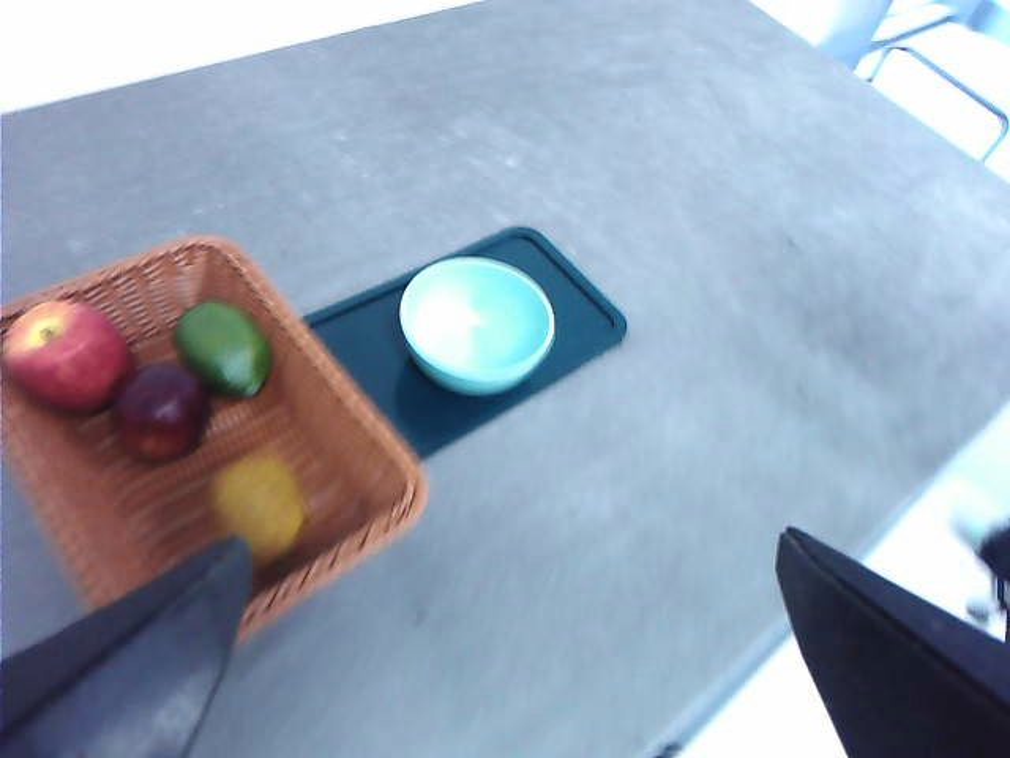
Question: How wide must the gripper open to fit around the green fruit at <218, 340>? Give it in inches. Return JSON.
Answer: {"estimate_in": 2.9}

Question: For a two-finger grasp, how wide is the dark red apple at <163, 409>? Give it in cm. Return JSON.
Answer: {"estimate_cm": 5.5}

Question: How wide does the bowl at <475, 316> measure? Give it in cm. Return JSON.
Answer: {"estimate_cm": 12.2}

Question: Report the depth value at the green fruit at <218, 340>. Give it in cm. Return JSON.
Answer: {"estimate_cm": 50.2}

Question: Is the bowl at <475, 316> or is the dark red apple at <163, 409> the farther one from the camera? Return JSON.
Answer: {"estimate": "bowl"}

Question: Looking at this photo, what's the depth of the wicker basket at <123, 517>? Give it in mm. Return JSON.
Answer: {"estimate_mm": 472}

